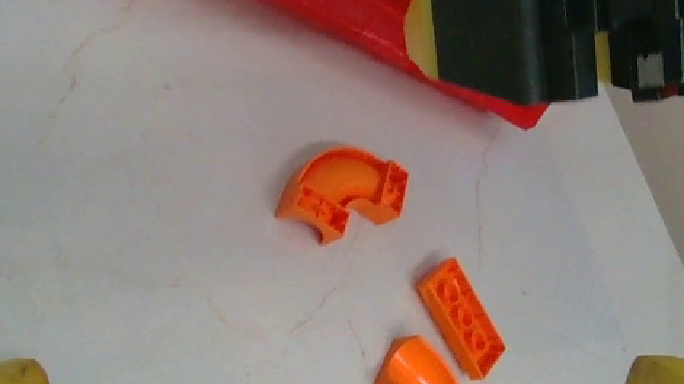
> Which of the curved red-orange arch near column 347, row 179 or the orange brick near column 447, row 293 sits with a smaller gap to the image's lower border? Format: JSON
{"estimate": "the orange brick"}
> If the photo were flipped upside down, which of the curved red-orange arch or the orange brick near column 447, row 293 would end up nearer the bottom edge? Format: JSON
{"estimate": "the curved red-orange arch"}
